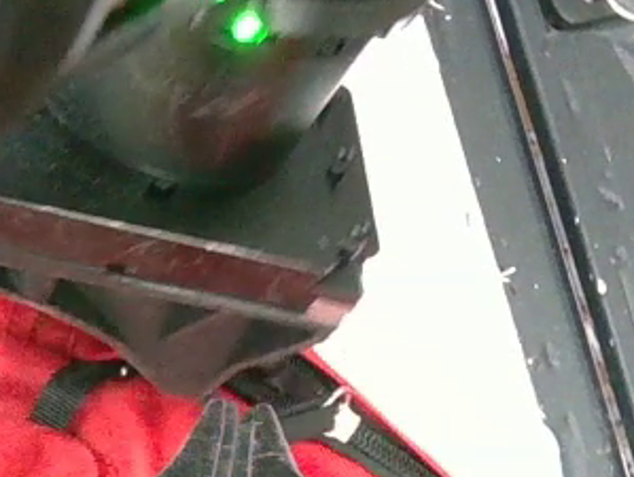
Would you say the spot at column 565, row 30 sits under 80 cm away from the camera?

yes

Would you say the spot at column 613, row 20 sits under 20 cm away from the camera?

no

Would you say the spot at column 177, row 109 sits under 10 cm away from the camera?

no

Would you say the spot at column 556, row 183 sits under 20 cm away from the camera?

no

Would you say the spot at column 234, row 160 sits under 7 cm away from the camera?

no

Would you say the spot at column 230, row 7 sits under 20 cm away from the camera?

yes

